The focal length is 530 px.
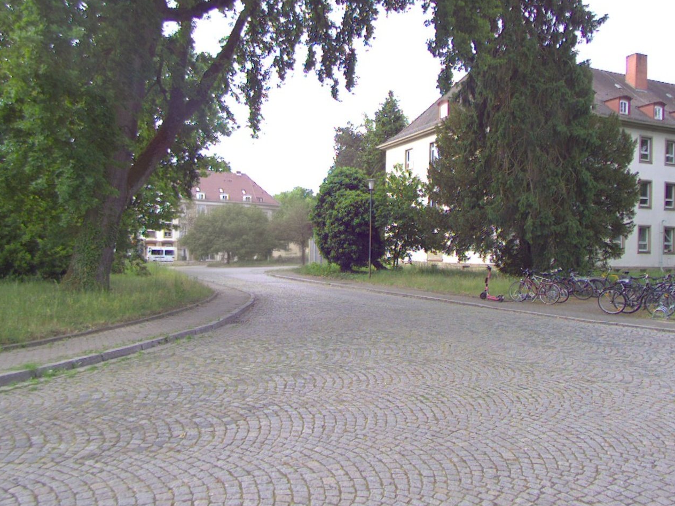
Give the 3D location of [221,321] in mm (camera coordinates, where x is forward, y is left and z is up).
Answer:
(12044, 2708, -1527)

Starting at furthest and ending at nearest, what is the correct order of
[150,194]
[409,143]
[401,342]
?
1. [409,143]
2. [150,194]
3. [401,342]

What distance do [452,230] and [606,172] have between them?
301 inches

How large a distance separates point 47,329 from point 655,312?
14651 millimetres

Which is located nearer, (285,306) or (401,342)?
(401,342)

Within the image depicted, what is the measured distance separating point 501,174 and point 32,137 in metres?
20.7

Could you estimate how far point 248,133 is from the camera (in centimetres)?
2378

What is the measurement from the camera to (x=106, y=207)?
48.9ft

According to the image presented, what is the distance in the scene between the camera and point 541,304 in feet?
55.1

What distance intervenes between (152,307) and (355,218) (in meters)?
20.2

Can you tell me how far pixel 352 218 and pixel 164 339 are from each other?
22674 millimetres

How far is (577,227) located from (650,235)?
84.6 ft

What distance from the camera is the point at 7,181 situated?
1495 cm

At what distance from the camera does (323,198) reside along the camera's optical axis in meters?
33.7

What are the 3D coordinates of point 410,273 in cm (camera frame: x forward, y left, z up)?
(2749, -375, -103)

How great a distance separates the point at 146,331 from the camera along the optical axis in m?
9.53

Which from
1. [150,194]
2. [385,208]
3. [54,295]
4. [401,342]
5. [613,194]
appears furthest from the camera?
[150,194]

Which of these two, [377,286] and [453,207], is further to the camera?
[453,207]

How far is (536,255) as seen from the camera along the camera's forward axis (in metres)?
25.1

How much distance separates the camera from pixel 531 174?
82.0ft

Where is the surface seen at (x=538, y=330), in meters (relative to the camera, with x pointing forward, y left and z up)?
(10.67, -3.94, -1.47)

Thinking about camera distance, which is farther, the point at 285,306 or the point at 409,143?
the point at 409,143

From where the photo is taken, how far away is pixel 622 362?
7.67 m
